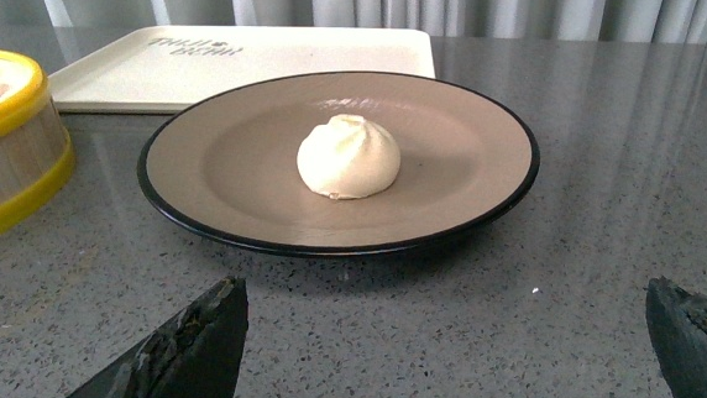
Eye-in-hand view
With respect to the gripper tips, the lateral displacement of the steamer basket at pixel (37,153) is 23.5 cm to the left.
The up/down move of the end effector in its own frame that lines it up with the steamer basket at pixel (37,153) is 6.9 cm down.
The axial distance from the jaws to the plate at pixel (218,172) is 17.6 cm.
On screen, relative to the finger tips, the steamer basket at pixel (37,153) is higher.
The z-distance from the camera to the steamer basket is 30.8 cm.
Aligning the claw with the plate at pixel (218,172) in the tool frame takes 11.3 cm to the left and 7.0 cm down.
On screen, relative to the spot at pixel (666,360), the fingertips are higher.
